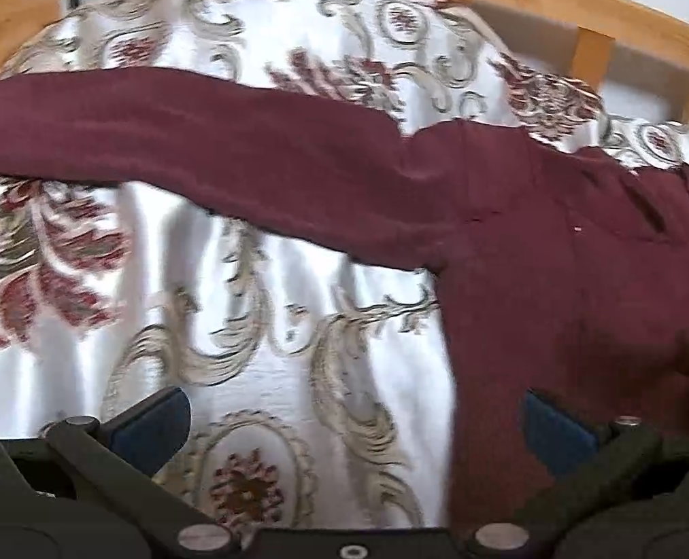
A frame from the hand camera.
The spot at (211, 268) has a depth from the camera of 27.9 cm.
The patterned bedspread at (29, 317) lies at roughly 20.0 cm from the camera.
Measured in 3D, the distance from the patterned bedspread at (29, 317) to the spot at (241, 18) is 30.3 cm.
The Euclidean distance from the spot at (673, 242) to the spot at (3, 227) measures 49.7 cm.
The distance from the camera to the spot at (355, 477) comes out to 23.2 cm.
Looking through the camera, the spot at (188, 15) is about 36.1 cm away.
